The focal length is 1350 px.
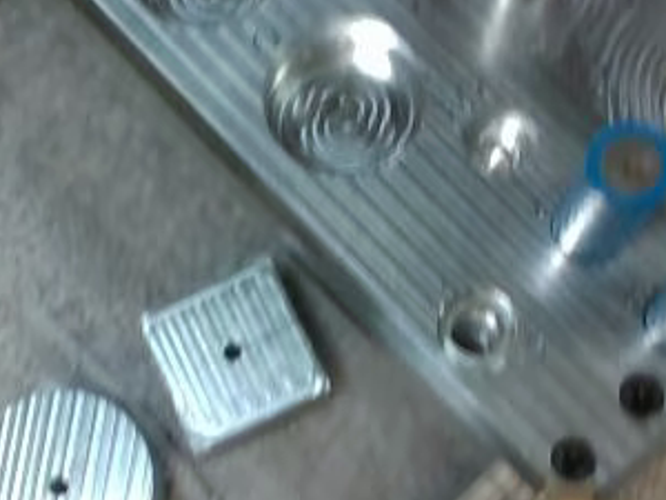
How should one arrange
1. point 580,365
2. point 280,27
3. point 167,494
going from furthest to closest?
point 167,494 > point 280,27 > point 580,365

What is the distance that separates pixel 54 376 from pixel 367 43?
0.420ft

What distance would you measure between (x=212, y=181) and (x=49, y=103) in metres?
0.05

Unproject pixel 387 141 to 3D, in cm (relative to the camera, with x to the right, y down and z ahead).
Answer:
(1.3, -2.7, 33.7)

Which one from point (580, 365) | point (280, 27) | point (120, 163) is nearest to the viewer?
point (580, 365)

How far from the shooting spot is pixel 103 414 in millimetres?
347

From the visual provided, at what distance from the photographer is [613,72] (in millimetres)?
339

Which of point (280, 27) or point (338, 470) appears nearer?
point (280, 27)

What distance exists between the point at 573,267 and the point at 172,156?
0.420ft

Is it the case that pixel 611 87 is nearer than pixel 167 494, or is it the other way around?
pixel 611 87

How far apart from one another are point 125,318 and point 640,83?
0.501 ft

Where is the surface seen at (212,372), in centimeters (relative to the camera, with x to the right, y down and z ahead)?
(-3.1, 3.2, 34.9)

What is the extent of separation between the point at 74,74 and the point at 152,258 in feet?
0.20

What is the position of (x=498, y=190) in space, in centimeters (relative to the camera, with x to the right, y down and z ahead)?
(4.0, -1.4, 33.2)

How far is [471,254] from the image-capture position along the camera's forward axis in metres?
0.33

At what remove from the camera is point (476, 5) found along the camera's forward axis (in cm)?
34.4

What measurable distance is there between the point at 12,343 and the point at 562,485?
161 mm

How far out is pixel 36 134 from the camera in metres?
0.40

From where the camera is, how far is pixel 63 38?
40.3 centimetres

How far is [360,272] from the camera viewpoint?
32.7 centimetres

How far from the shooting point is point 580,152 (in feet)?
1.10

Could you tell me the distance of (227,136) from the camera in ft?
1.10

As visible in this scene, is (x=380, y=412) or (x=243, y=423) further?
(x=380, y=412)
